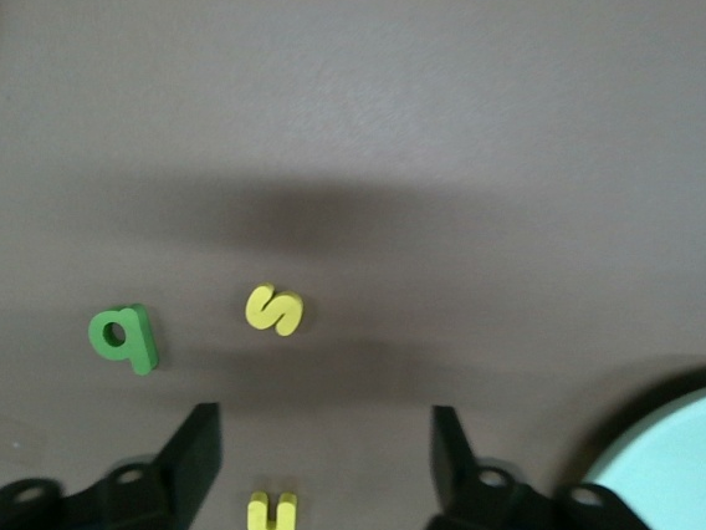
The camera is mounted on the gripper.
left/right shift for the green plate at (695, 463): right: 17.7 centimeters
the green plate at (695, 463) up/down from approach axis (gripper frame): down: 5.3 centimeters
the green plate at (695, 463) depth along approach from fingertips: 6.4 centimeters
